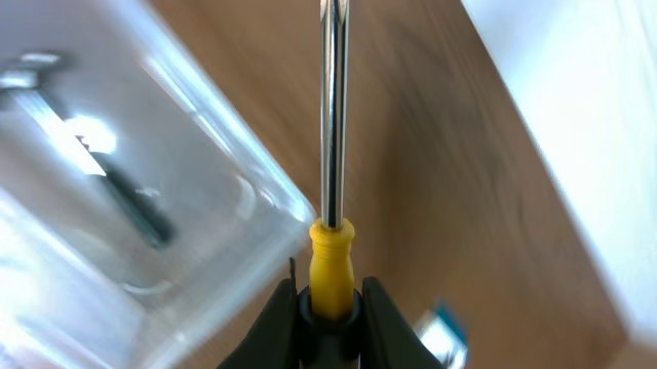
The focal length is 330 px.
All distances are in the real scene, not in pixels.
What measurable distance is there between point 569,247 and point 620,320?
21.1 cm

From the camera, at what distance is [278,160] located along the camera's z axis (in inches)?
13.66

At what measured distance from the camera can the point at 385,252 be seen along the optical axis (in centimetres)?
40.3

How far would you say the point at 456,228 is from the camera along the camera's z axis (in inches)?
17.37

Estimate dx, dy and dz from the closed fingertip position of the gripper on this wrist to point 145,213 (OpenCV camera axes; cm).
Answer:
(-16.5, -0.7, 20.9)

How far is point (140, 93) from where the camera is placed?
0.297m

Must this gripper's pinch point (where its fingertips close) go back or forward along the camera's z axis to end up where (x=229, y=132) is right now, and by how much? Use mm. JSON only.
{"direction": "forward", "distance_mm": 232}

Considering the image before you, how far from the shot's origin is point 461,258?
17.63 inches

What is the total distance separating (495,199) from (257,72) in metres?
0.358

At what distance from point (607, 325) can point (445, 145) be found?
482 mm

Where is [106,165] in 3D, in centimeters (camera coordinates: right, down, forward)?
(-19.3, -1.5, 29.1)

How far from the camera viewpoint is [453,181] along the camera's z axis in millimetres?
433

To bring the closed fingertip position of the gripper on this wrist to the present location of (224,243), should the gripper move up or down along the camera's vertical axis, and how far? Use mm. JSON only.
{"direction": "down", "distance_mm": 26}

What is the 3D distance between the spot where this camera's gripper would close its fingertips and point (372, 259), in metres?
0.313

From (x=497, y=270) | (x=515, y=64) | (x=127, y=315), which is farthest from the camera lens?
(x=497, y=270)

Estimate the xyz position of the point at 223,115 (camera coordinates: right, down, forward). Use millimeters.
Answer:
(-99, -66, 324)

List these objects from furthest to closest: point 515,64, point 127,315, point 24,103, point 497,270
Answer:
point 497,270, point 515,64, point 127,315, point 24,103

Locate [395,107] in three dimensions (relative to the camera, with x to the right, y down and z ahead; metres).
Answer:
(0.083, -0.090, 0.393)

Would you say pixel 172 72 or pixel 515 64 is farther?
pixel 515 64

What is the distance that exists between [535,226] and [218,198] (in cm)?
45.5

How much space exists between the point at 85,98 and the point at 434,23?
38.1 cm

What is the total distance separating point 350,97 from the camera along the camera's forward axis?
0.372m

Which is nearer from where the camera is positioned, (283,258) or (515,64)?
(283,258)

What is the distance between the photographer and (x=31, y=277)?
0.278 meters

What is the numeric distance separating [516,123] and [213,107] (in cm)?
40.5

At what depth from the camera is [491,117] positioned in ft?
1.472
